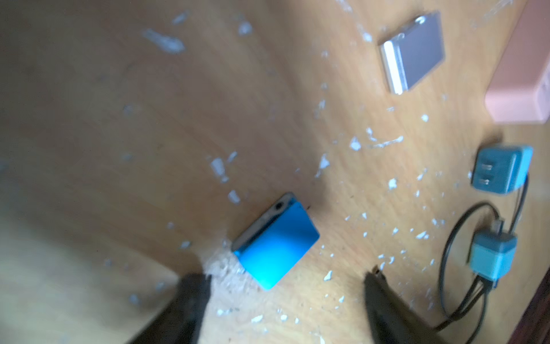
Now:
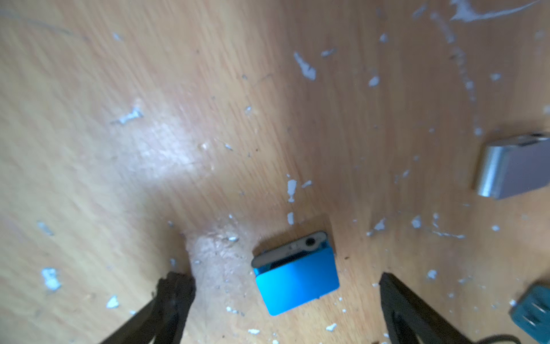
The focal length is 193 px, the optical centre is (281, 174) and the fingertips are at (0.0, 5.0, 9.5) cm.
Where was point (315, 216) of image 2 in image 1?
[258, 183]
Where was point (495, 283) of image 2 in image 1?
[448, 165]
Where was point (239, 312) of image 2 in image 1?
[232, 310]
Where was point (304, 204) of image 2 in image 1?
[240, 177]
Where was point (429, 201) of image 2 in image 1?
[357, 120]
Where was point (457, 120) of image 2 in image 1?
[344, 35]
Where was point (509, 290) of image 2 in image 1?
[462, 165]
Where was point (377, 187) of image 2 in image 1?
[302, 129]
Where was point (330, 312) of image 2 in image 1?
[320, 263]
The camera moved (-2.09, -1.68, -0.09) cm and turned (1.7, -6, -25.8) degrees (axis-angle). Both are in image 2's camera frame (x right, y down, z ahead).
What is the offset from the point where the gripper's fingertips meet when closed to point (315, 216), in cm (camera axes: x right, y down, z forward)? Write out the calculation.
Match in image 1: (258, 183)
Lens distortion: small
Without the rotation = (258, 183) rotated by (-1.7, 6, 25.8) degrees = (275, 182)
Parallax in x = 275 - 315 = -40 px
Pixels from centre = 275 - 281 = -6 px
Depth = (focal length × move right - pixels from centre × move ahead) / parallax = (193 × (-2.09) - (-6) × (-0.09)) / (-40) = (-403.37 - 0.54) / (-40) = -403.91 / (-40) = 10.1 cm
Right of the camera = (x - centre x) × depth / focal length = (315 - 281) × 10.1 / 193 = 1.8 cm
Down from the camera = (y - centre y) × depth / focal length = (216 - 174) × 10.1 / 193 = 2.2 cm
From the fingertips = (right, down, depth) - fingertips = (1.8, 2.2, 10.1) - (0.0, 5.0, 9.5) = (1.8, -2.8, 0.6) cm
Would the fingertips close on that exact spot? no
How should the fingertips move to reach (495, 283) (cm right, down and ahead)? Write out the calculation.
Match in image 1: (448, 165)
Lens distortion: small, but non-square pixels can throw off triangulation
Estimated depth ≈ 15.6 cm
Right of the camera ≈ 17.4 cm
Down from the camera ≈ 8.3 cm
From the fingertips = (right, down, depth) - fingertips = (17.4, 8.3, 15.6) - (0.0, 5.0, 9.5) = (17.4, 3.3, 6.1) cm
Would the fingertips close on that exact spot? no
